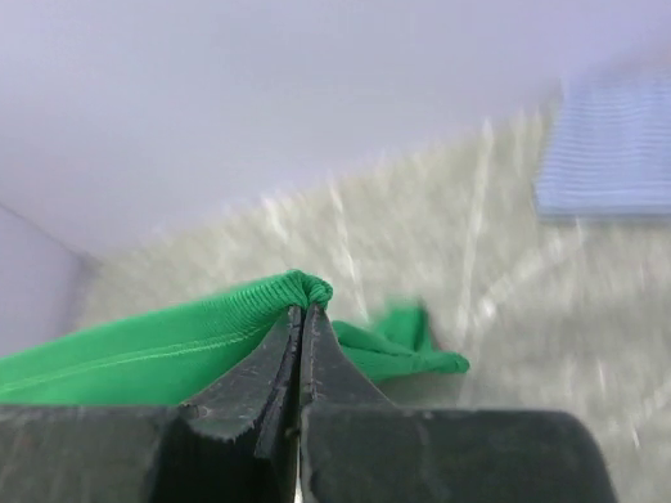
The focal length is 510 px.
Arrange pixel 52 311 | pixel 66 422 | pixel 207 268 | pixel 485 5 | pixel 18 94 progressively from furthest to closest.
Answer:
pixel 52 311 > pixel 207 268 > pixel 18 94 > pixel 485 5 > pixel 66 422

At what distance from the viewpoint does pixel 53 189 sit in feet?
2.79

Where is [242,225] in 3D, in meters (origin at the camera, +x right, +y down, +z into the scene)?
(-0.159, -0.044, 0.857)

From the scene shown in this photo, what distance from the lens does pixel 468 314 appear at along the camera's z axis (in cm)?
58.5

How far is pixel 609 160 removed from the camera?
60.2 cm

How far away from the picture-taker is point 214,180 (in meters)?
0.81

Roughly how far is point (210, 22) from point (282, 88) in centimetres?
12.0

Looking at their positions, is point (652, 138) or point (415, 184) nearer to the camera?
point (652, 138)

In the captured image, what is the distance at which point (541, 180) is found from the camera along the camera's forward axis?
0.63 metres

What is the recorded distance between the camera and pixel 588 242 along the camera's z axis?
0.56m

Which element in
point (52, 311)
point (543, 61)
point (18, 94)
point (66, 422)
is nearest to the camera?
point (66, 422)

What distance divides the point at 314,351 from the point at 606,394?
1.540ft

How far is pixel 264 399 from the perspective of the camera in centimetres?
8.1

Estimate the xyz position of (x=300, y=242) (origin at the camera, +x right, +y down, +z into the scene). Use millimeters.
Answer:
(-55, -14, 772)

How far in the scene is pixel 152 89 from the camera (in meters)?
0.67

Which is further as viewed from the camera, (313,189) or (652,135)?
(313,189)

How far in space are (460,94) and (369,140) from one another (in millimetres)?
141

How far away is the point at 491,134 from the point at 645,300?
30.7 cm

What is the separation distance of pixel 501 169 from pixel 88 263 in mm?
829

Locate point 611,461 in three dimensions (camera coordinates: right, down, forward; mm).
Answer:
(245, 186, 449)

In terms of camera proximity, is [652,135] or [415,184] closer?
[652,135]

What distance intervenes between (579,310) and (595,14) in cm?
32.8

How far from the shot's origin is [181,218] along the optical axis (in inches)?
35.39
